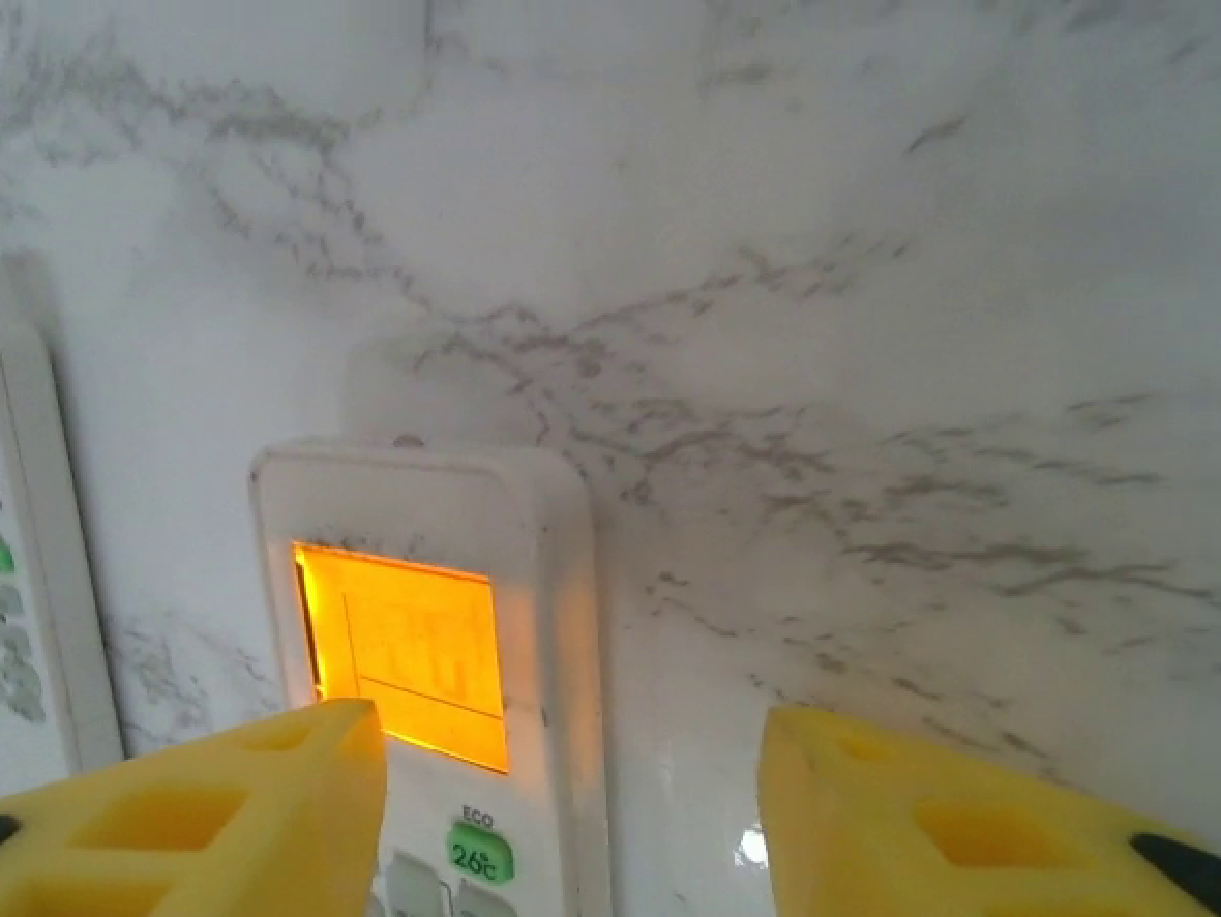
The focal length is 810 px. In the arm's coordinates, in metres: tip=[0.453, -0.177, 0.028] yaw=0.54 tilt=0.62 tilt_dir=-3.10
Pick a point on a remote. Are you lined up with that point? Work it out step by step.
Remote: pixel (452, 684)
Where the gripper would land, going straight down: (604, 721)
Offset right in the image: about -0.019 m
Offset up in the image: about 0.002 m
Image right, in the arm's axes = (cos(yaw), sin(yaw)) = (cos(0.54), sin(0.54)) = (0.858, 0.514)
Image up, in the arm's axes = (-sin(yaw), cos(yaw)) = (-0.514, 0.858)
Move = offset right * image right + offset up * image up = -0.019 * (0.858, 0.514) + 0.002 * (-0.514, 0.858) = (-0.017, -0.008) m
Target = tip + move = (0.453, -0.177) + (-0.017, -0.008) = (0.436, -0.185) m
Distance to move = sqrt((-0.017)^2 + (-0.008)^2) = 0.019 m
Lined up (within 0.02 m)? 0.019 < 0.02, so yes
